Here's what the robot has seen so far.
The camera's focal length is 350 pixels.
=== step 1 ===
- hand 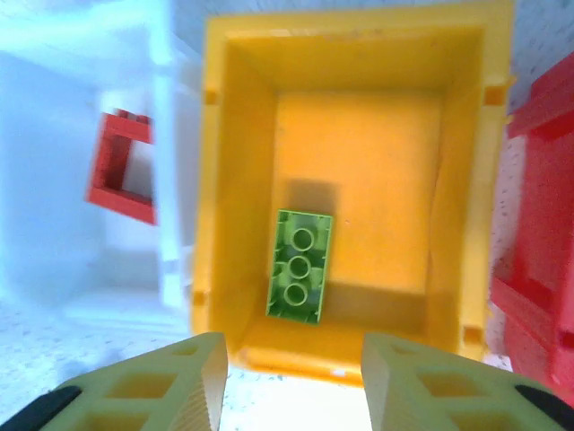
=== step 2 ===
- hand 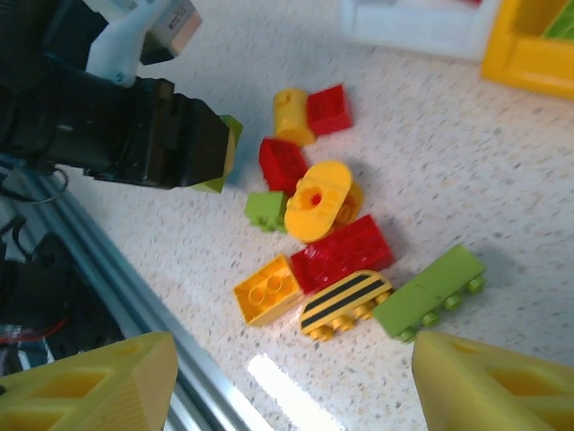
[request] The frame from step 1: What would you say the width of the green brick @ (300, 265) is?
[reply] 31mm
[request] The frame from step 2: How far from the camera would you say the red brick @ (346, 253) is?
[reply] 234mm
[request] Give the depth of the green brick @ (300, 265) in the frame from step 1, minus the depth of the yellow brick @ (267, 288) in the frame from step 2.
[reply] -50mm
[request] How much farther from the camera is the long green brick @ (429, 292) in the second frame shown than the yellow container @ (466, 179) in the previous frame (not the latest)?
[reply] 59mm
